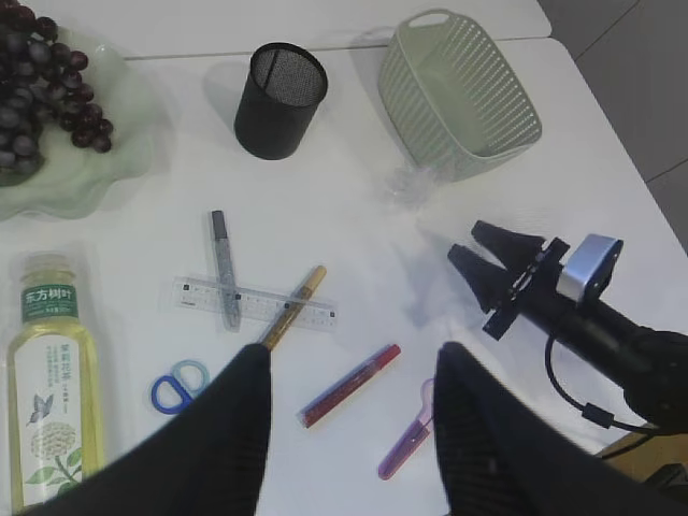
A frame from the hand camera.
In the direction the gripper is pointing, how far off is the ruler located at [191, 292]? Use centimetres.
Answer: 35.8 centimetres
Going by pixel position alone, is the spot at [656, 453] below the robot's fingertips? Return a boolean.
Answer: True
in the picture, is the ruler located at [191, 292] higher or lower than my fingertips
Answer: Higher
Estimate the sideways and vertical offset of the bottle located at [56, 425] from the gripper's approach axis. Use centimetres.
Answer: Left by 21.4 centimetres, then down by 19.4 centimetres
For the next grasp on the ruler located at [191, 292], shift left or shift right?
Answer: Left
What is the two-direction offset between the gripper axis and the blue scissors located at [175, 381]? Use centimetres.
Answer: Left by 15.8 centimetres, then down by 22.1 centimetres
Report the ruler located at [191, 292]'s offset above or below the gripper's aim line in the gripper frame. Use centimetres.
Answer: Down by 16.0 centimetres
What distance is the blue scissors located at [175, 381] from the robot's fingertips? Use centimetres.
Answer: 40.7 centimetres
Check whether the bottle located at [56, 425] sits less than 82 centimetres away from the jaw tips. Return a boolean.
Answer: True
